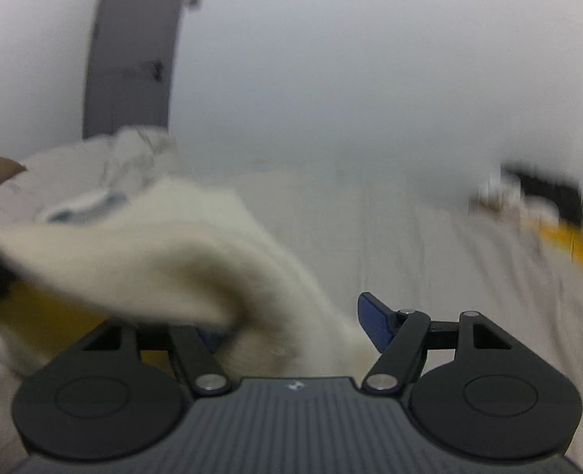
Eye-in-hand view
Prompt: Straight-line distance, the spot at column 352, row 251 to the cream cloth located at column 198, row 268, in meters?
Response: roughly 0.388 m

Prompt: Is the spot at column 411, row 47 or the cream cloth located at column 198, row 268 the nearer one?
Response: the cream cloth located at column 198, row 268

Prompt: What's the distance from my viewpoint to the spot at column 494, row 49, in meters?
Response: roughly 0.878 m

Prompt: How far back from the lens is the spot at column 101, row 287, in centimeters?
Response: roughly 8.0 cm

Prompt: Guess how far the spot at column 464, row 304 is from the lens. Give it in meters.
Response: roughly 0.352 m

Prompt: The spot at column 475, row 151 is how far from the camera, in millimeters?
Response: roughly 1105 mm

